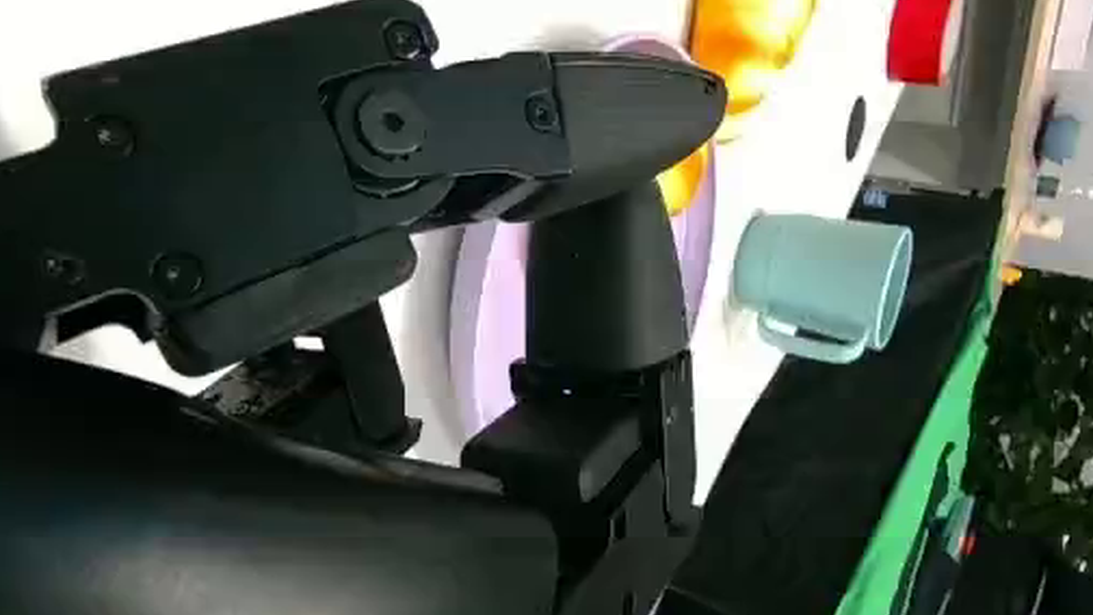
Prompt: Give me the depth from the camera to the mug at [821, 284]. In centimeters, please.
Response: 51.9 cm from the camera.

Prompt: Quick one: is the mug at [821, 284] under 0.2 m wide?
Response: Yes.

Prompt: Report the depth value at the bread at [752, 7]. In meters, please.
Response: Estimated at 0.395 m.

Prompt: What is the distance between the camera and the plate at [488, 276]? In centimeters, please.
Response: 27.3 cm.

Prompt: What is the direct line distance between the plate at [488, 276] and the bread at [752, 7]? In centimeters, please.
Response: Close to 21.3 cm.

